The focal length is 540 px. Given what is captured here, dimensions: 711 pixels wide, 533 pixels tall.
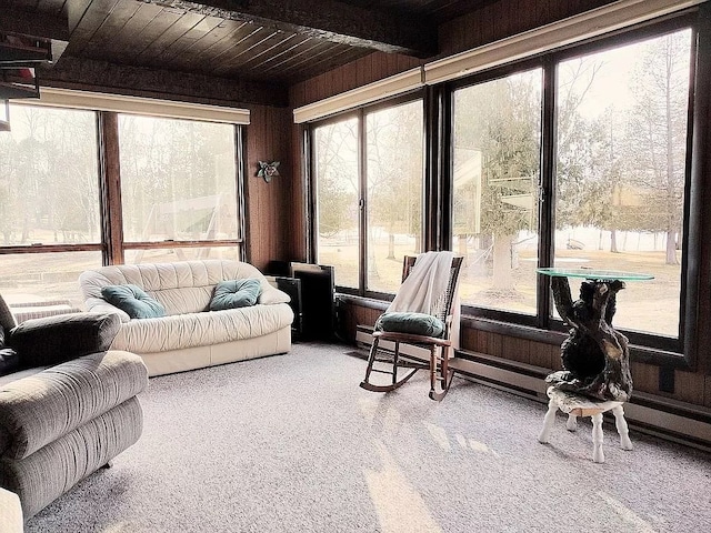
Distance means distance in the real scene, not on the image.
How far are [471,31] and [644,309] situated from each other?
2146 mm

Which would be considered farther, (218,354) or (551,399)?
(218,354)

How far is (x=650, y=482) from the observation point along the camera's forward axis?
228 centimetres

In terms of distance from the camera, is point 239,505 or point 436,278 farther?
point 436,278

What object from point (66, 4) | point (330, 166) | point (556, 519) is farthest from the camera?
point (330, 166)

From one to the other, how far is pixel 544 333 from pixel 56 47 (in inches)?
150

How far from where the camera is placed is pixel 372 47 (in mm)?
3740

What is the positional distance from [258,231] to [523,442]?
3.72m

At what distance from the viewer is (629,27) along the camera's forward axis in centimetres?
285

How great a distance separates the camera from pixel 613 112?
9.90 feet

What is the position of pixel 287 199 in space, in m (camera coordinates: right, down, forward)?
(-0.74, -0.73, 5.85)

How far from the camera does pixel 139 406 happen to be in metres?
2.54

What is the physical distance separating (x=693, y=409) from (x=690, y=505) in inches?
27.1

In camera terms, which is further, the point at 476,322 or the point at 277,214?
the point at 277,214

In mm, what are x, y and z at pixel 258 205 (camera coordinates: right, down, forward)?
(-1022, -636, 5656)

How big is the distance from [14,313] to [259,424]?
93.7 inches

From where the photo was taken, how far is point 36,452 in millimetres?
1928

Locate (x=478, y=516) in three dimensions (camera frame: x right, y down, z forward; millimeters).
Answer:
(462, 942, 2023)

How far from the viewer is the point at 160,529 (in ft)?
6.45

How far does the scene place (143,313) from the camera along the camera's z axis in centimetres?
409

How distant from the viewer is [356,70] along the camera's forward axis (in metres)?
4.78

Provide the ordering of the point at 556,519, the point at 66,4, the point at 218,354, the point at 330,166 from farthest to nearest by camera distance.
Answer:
the point at 330,166, the point at 218,354, the point at 66,4, the point at 556,519

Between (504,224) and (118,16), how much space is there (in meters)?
2.99
